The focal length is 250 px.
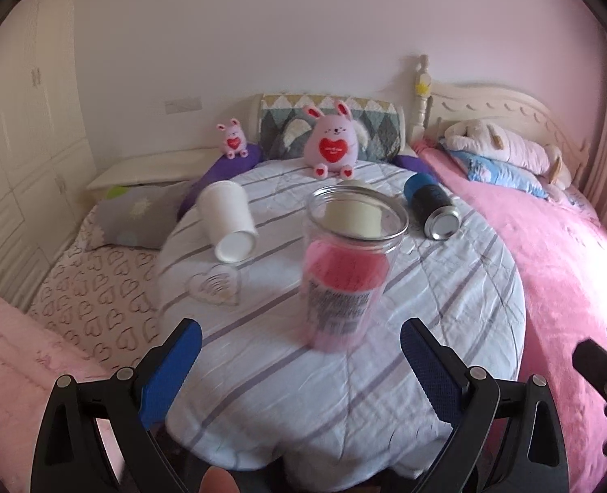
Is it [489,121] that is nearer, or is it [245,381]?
[245,381]

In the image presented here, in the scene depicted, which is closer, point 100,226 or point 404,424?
point 404,424

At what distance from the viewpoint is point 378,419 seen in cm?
16.5

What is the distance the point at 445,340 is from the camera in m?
0.21

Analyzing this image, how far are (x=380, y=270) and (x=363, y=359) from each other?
10.1 cm

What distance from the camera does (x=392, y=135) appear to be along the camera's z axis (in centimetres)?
105.5

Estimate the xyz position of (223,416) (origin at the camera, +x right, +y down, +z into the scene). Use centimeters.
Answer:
(-7.4, 15.7, 18.5)

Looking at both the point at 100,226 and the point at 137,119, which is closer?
the point at 100,226

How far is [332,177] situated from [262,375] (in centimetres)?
40.1

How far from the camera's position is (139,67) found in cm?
99.0

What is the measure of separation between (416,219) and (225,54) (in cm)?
130.3

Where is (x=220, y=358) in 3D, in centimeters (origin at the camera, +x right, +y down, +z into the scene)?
(-7.6, 10.3, 20.6)

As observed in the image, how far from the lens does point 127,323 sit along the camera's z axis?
667mm

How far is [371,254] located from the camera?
14.6 cm

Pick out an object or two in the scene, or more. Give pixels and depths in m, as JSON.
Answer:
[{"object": "striped quilt-covered round table", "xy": [447, 307], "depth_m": 0.247}]

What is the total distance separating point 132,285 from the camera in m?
0.79

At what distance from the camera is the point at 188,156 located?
4.271 feet

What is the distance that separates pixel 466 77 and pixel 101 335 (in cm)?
206.1
